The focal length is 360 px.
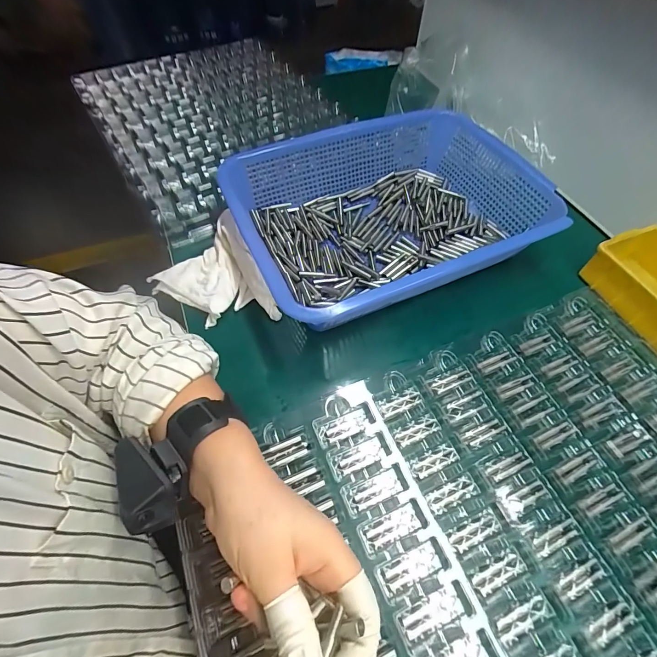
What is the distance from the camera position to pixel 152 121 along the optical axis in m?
0.595

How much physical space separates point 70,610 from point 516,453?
1.191ft

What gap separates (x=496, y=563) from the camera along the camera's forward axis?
0.932 ft

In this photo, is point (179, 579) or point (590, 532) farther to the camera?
point (179, 579)

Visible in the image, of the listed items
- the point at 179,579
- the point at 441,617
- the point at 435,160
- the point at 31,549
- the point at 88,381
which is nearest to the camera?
the point at 31,549

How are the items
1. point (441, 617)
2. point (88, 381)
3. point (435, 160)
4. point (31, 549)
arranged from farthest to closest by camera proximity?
point (435, 160)
point (88, 381)
point (441, 617)
point (31, 549)

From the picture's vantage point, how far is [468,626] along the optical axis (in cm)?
26.3

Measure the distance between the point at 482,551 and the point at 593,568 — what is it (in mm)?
87

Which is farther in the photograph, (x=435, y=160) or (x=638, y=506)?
(x=435, y=160)

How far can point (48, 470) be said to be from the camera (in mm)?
241

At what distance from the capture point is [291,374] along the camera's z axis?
1.255 ft

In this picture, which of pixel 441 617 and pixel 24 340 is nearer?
pixel 24 340

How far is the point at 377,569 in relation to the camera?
282mm

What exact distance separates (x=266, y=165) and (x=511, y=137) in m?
0.358

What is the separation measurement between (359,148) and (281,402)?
0.368 meters

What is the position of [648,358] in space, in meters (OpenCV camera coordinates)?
(0.336, 0.030, 0.371)

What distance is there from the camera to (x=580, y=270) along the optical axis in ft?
1.461

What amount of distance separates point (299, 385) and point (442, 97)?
0.473 meters

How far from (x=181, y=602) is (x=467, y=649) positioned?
250 millimetres

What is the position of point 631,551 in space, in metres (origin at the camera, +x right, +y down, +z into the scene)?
(0.246, 0.180, 0.289)

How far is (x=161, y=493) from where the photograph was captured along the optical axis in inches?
8.97

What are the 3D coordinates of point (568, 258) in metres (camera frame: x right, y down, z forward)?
(0.309, -0.092, 0.452)

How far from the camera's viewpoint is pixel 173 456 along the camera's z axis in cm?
25.4
